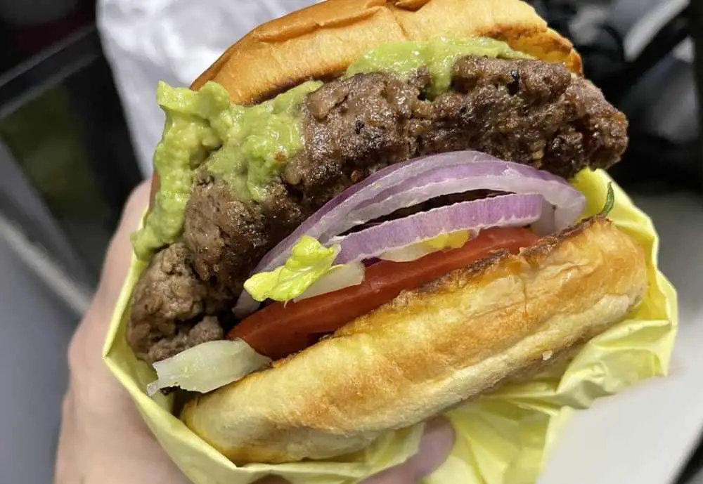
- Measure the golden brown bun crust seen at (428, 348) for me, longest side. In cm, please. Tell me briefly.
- My estimate is 10.1cm.
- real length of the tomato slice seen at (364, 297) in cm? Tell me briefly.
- It's about 7.1cm long.
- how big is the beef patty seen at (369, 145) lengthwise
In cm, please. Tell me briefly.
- I make the beef patty seen at (369, 145) about 10.8cm.
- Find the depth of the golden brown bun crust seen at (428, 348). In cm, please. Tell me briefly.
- It's 20.7cm away.
